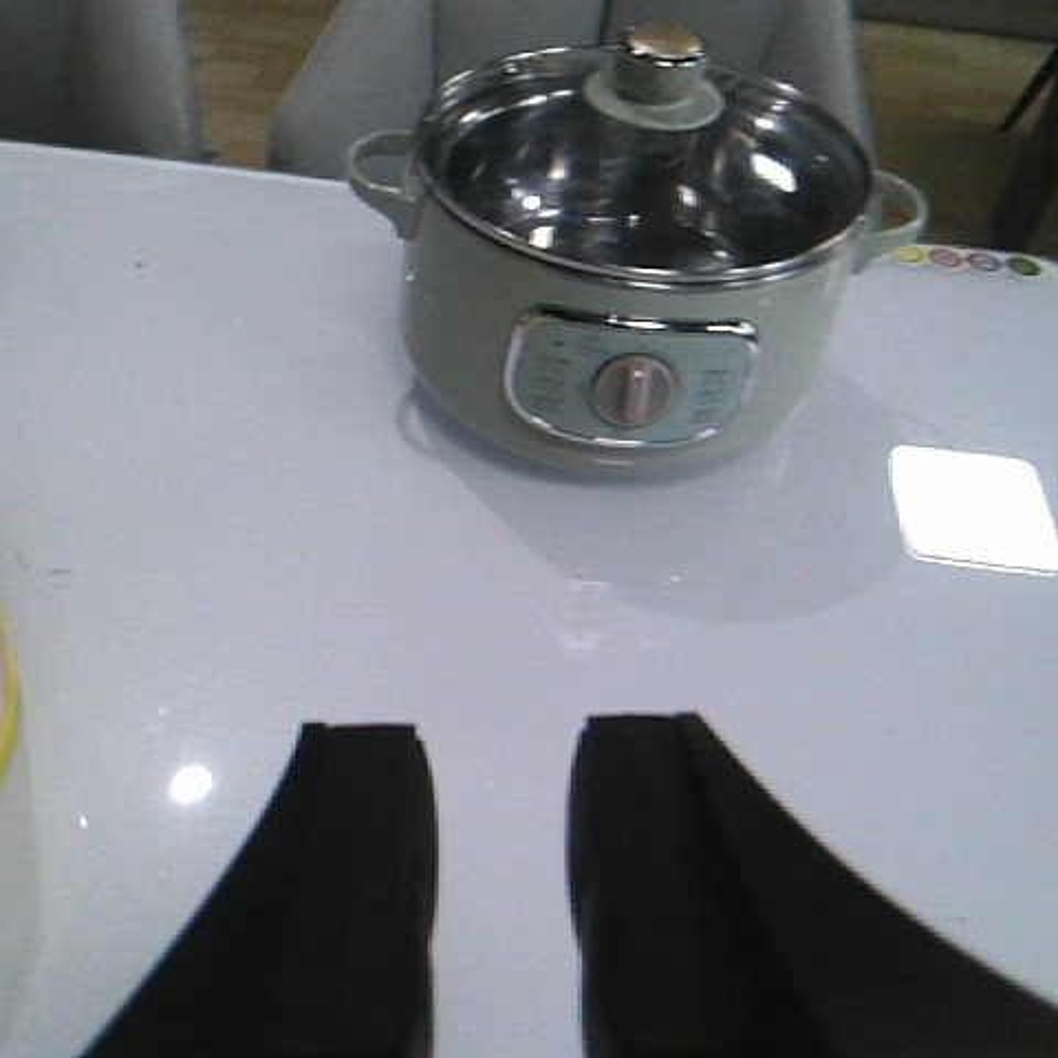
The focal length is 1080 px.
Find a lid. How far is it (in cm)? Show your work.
Position in the image: (594, 126)
Endpoints: (415, 155), (865, 155)
Size in pixels = 865 - 415 = 450 px
Physical size ≈ 23.4 cm
Depth = focal length * physical size / size in pixels = 1080 * 23.4 / 450 = 56.2 cm
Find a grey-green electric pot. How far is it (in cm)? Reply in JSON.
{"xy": [585, 318], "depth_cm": 49.8}
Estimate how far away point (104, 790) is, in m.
0.44
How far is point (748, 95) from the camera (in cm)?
57.8
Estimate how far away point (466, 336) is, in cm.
54.4
